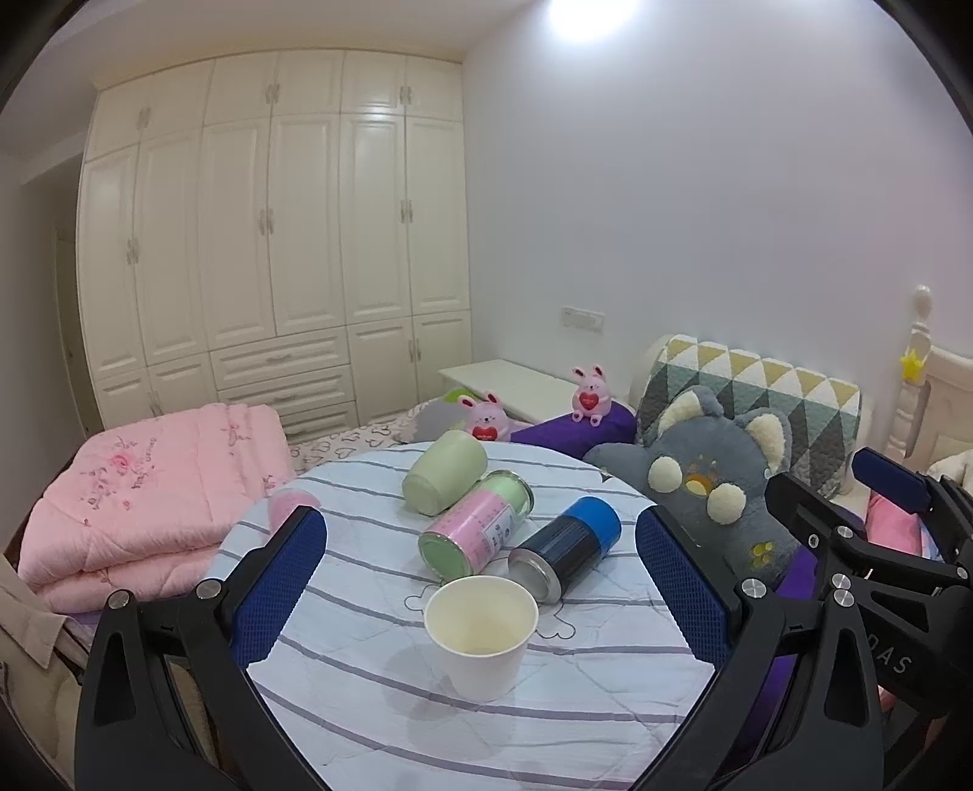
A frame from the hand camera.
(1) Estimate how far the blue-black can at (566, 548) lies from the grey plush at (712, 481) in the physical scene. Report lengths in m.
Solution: 0.626
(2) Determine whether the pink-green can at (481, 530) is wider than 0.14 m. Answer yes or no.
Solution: No.
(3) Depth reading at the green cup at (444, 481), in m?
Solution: 0.446
